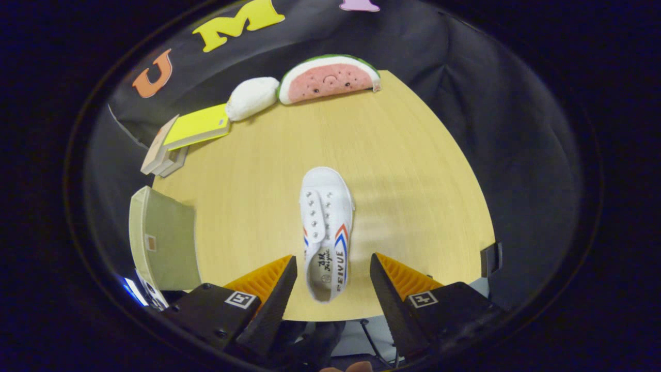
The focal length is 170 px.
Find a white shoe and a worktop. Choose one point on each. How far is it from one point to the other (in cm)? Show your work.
White shoe: at (326, 227), depth ≈ 21.2 cm
Worktop: at (413, 170), depth ≈ 24.7 cm
Difference in the image plane ≈ 16.5 cm
Depth difference = 24.7 - 21.2 = 3.5 cm
Straight-line distance = √(difference in the image plane² + depth difference²) = √(16.5² + 3.5²) = 16.9 cm
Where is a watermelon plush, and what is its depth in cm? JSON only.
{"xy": [330, 78], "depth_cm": 31.6}
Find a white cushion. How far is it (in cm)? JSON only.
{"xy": [252, 98], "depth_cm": 34.0}
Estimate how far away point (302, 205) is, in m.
0.224
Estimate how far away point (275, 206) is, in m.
0.269
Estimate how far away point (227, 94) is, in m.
0.470
